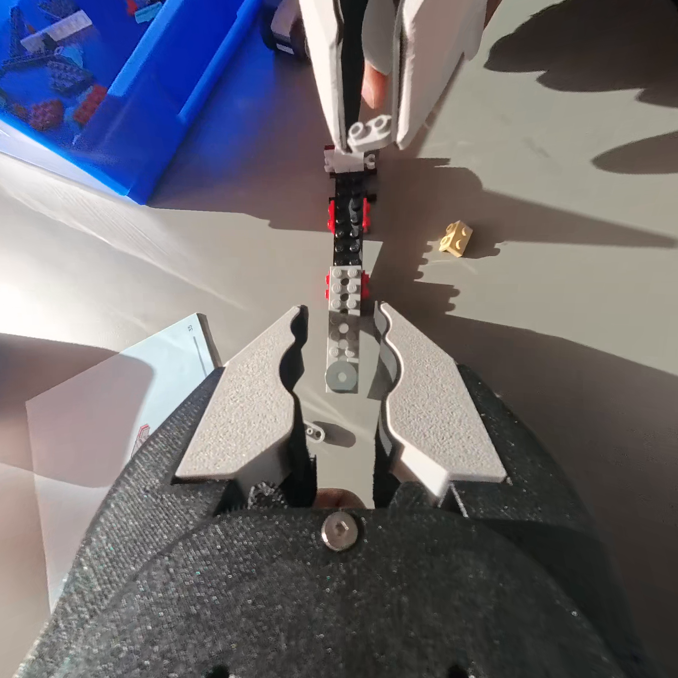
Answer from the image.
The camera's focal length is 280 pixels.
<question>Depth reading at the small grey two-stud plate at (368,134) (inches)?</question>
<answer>3.5</answer>
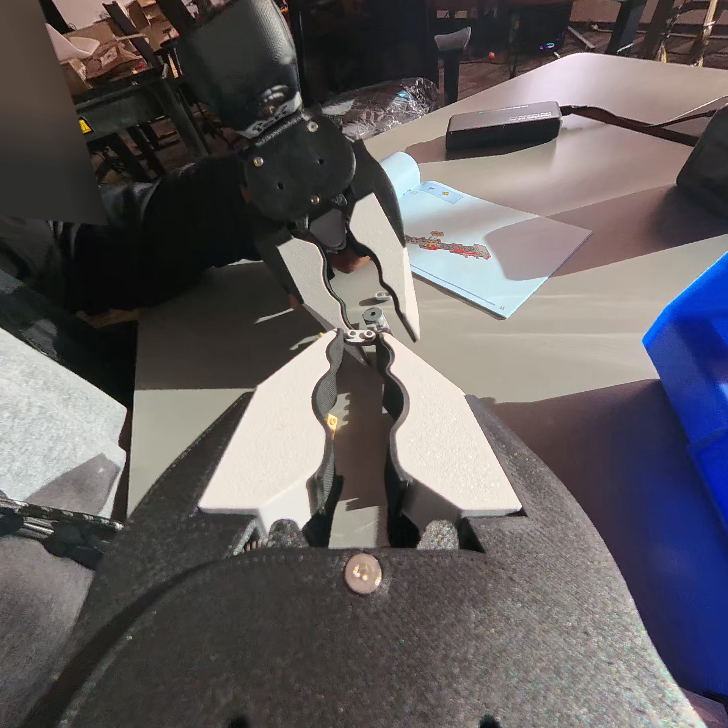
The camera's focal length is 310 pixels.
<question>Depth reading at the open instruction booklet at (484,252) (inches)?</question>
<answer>10.9</answer>
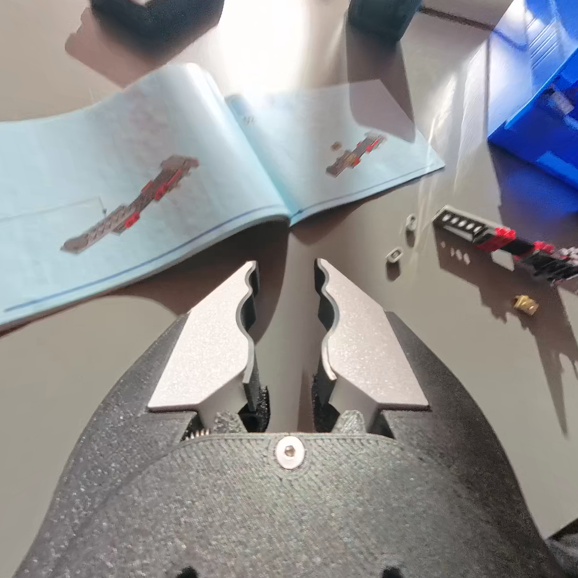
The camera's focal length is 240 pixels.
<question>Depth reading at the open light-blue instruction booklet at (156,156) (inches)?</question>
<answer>6.1</answer>
